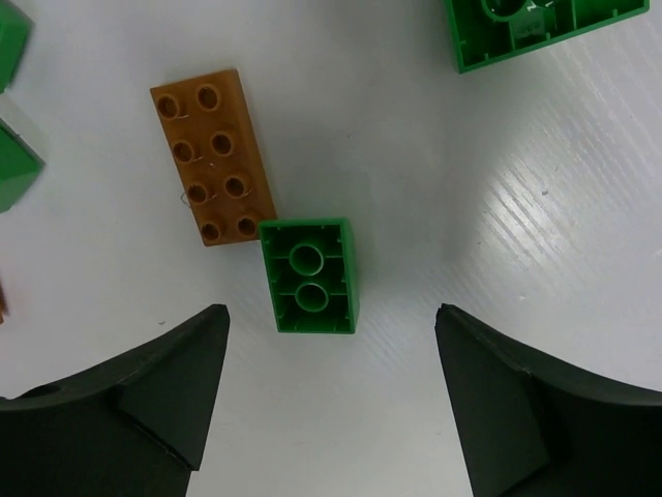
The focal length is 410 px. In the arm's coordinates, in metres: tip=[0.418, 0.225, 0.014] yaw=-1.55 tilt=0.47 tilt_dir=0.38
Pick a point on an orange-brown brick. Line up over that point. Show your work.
Orange-brown brick: at (203, 111)
Where the gripper would land: (334, 300)
Offset right in the picture ≈ -0.051 m
Offset up in the picture ≈ 0.068 m
Picture right, in the arm's axes = (cos(yaw), sin(yaw)) = (cos(-1.55), sin(-1.55)) = (0.021, -1.000)
Picture up, in the arm's axes = (-sin(yaw), cos(yaw)) = (1.000, 0.021)
Move = offset right · picture right + offset up · picture up = -0.051 · (0.021, -1.000) + 0.068 · (1.000, 0.021) = (0.067, 0.052) m
Target = tip + move = (0.418, 0.225) + (0.067, 0.052) = (0.485, 0.277) m
Distance to move = √(0.067² + 0.052²) = 0.085 m
Lined up before moving (within 0.02 m)? 0.085 ≥ 0.02, so no
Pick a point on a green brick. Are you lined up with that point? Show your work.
Green brick: at (308, 254)
Where the gripper would land: (334, 300)
Offset right in the picture ≈ -0.012 m
Offset up in the picture ≈ 0.017 m
Picture right, in the arm's axes = (cos(yaw), sin(yaw)) = (cos(-1.55), sin(-1.55)) = (0.021, -1.000)
Picture up, in the arm's axes = (-sin(yaw), cos(yaw)) = (1.000, 0.021)
Move = offset right · picture right + offset up · picture up = -0.012 · (0.021, -1.000) + 0.017 · (1.000, 0.021) = (0.017, 0.012) m
Target = tip + move = (0.418, 0.225) + (0.017, 0.012) = (0.435, 0.237) m
Distance to move = √(0.017² + 0.012²) = 0.021 m
Lined up (within 0.02 m)? 0.021 ≥ 0.02, so no
